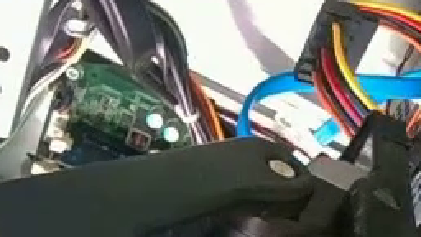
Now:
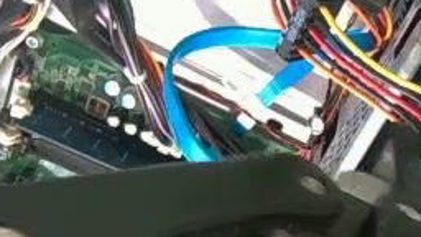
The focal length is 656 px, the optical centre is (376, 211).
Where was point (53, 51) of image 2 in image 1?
[93, 82]
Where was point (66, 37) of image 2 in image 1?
[107, 67]
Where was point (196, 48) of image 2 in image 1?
[269, 94]
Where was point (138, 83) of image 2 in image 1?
[191, 122]
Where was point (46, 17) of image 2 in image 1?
[88, 48]
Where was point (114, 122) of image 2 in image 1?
hidden
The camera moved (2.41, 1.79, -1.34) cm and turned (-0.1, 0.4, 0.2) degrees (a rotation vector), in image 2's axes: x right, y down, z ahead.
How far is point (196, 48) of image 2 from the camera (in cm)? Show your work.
Match in image 1: (269, 94)
Lens distortion: small
Without the rotation = (269, 94) rotated by (0.1, -0.4, -0.2) degrees = (264, 93)
Parallax in x = 264 - 196 = 68 px
Pixels from centre = 264 - 376 = -112 px
Depth = (focal length × move right - pixels from centre × move ahead) / parallax = (656 × 2.41 - (-112) × (-1.34)) / 68 = (1580.96 - 150.08) / 68 = 1430.88 / 68 = 21.0 cm
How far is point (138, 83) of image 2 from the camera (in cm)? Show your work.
Match in image 1: (191, 122)
Lens distortion: small
Without the rotation = (191, 122) rotated by (0.1, -0.4, -0.2) degrees = (186, 121)
Parallax in x = 186 - 138 = 48 px
Pixels from centre = 186 - 376 = -190 px
Depth = (focal length × move right - pixels from centre × move ahead) / parallax = (656 × 2.41 - (-190) × (-1.34)) / 48 = (1580.96 - 254.6) / 48 = 1326.36 / 48 = 27.6 cm
